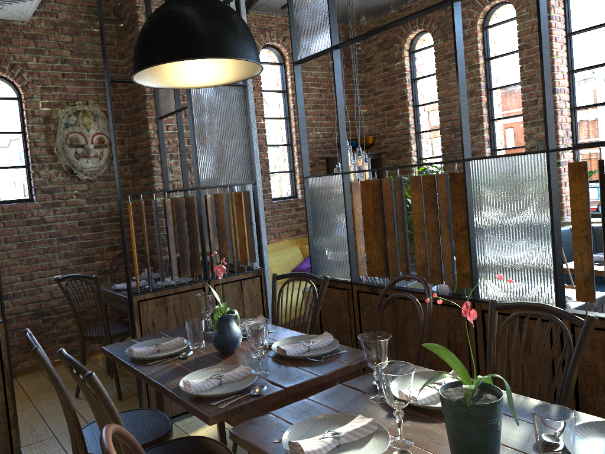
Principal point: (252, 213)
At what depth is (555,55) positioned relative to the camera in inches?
185

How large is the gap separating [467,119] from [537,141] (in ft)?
10.5

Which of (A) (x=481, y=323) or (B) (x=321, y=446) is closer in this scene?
(B) (x=321, y=446)

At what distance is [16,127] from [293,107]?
297 centimetres

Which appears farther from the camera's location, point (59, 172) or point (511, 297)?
point (59, 172)

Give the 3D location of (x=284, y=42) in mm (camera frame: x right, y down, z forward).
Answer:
(352, -1947, 5920)

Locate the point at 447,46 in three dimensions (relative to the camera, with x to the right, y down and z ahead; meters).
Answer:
(2.07, -1.78, 5.56)

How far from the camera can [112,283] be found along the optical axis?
4227 millimetres

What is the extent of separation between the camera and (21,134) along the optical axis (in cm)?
449

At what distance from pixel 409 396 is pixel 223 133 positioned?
8.03 feet

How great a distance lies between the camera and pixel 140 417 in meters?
2.25

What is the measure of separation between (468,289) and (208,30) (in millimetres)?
1599

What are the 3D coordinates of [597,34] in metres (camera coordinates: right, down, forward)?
(3.06, -1.59, 4.63)

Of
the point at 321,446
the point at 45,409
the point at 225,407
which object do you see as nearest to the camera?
the point at 321,446

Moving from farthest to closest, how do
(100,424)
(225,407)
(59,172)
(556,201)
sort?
(59,172)
(556,201)
(100,424)
(225,407)

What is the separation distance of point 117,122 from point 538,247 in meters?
3.82

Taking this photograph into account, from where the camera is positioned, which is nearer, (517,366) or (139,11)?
(517,366)

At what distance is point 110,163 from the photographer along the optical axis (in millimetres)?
4767

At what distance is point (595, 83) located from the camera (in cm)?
469

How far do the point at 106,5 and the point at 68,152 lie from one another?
143 cm

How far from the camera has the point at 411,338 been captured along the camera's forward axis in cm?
252

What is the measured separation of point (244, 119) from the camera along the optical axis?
352 cm

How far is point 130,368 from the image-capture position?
2096 mm
